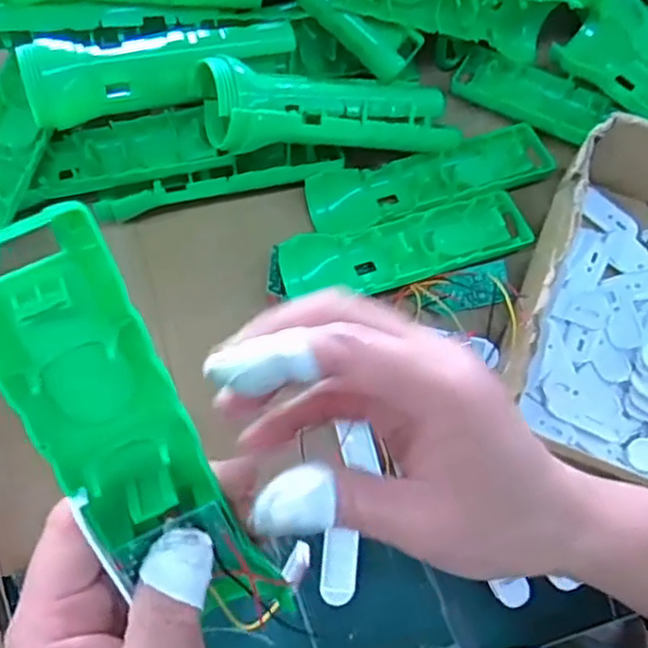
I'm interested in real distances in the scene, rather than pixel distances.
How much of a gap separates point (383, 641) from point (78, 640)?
0.232m

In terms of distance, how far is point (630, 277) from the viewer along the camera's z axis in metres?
0.444

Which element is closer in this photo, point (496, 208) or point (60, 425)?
point (60, 425)

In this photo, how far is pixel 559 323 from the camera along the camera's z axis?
430 mm

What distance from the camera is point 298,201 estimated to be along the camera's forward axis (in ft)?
1.466

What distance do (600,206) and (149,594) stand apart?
38.4 centimetres

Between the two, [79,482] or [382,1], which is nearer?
[79,482]

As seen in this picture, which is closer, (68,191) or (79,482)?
(79,482)

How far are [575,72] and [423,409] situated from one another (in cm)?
35.5

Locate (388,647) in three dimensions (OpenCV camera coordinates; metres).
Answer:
(0.037, 0.189, 0.383)

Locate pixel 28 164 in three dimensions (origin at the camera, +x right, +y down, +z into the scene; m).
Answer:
(-0.180, -0.097, 0.408)

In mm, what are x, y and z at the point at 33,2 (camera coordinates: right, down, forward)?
(-175, -193, 407)

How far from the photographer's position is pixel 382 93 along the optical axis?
0.428 meters

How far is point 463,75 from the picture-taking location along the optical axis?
1.626 ft

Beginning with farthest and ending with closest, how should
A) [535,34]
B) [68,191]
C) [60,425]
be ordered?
[535,34]
[68,191]
[60,425]

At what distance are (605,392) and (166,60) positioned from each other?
33.0cm

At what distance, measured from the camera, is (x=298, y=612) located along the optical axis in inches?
15.10

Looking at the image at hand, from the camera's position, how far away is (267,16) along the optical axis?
0.434 m

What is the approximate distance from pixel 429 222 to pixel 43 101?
241mm

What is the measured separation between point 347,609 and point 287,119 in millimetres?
286

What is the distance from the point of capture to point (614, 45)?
1.561 ft

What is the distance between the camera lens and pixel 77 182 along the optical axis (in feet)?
1.388

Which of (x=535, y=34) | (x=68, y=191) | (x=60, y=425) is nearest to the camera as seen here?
(x=60, y=425)
